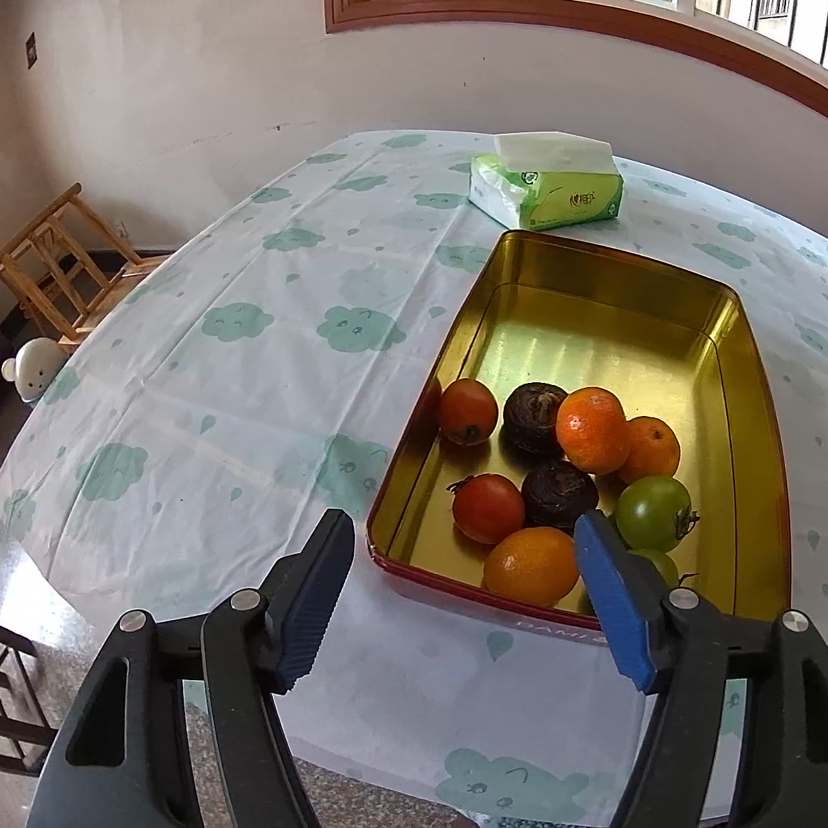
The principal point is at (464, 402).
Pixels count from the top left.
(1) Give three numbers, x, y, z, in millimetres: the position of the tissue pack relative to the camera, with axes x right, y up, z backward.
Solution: 72, 206, -330
